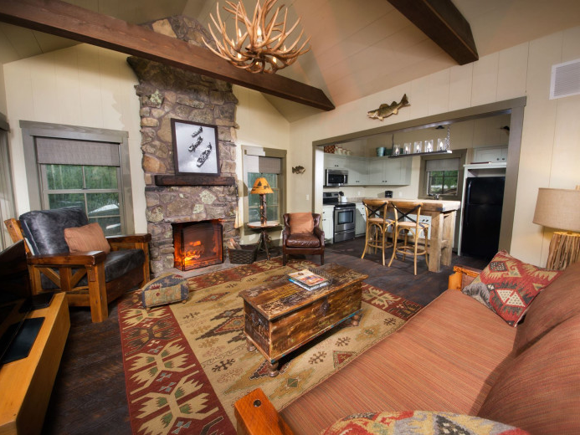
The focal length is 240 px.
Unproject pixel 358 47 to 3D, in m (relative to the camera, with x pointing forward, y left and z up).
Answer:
(3.12, -0.89, 2.22)

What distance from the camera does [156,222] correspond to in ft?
11.8

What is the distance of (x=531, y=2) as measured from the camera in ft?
6.81

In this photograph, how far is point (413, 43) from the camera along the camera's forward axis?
2.78 metres

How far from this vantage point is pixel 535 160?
7.67 ft

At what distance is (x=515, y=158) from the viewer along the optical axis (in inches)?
96.4

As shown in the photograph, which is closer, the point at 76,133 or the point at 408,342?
the point at 408,342

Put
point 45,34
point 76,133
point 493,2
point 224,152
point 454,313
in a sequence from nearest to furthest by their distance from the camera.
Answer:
point 454,313 → point 493,2 → point 45,34 → point 76,133 → point 224,152

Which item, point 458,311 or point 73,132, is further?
point 73,132

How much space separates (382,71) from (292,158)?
237 cm

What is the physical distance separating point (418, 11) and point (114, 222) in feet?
14.2

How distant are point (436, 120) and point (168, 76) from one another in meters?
3.76

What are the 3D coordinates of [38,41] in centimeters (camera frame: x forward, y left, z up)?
(268, 278, 195)

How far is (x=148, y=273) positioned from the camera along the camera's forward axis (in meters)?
3.13

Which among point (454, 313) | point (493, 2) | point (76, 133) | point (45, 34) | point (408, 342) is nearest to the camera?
point (408, 342)

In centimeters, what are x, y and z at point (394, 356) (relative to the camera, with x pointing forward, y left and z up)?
(123, -54, -72)

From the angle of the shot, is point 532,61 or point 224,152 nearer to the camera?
point 532,61

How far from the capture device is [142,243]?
121 inches

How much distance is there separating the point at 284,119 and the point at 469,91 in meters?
3.31

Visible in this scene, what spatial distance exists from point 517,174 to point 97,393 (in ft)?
13.1

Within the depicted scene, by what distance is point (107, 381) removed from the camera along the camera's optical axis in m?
1.63

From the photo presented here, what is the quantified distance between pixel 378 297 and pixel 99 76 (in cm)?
457

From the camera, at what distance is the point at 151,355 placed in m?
1.86
